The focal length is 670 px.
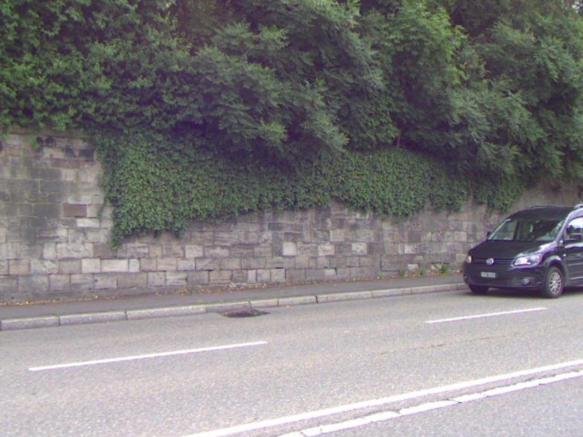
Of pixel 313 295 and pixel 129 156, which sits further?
pixel 313 295

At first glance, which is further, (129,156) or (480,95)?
(480,95)

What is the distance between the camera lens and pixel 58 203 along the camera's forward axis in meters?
11.4

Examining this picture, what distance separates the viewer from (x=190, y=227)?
516 inches

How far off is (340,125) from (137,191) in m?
5.20

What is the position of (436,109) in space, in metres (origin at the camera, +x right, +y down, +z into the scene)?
(3.33, -2.48, 16.55)

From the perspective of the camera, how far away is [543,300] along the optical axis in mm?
12649

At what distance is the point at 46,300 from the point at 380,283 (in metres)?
6.90

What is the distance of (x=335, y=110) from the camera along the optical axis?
15054mm

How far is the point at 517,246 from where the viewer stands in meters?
14.7

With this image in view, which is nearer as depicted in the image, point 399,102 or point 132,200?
point 132,200

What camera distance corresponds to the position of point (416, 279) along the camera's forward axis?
49.7 feet

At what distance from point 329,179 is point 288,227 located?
1530 millimetres

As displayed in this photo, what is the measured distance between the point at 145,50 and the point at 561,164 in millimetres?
13936

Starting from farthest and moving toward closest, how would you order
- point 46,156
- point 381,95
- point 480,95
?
point 480,95 > point 381,95 > point 46,156

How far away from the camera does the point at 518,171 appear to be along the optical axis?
67.3ft

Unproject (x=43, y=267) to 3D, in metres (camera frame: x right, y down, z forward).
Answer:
(-4.26, 0.82, 11.08)

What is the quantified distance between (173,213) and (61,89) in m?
3.13

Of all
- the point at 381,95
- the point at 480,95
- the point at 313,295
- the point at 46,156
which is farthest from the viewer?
the point at 480,95

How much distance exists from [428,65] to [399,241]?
4132 millimetres

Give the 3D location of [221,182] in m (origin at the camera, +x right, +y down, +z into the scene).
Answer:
(-1.42, -0.68, 13.38)

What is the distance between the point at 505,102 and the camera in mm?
17927

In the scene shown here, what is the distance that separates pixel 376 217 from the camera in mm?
16690
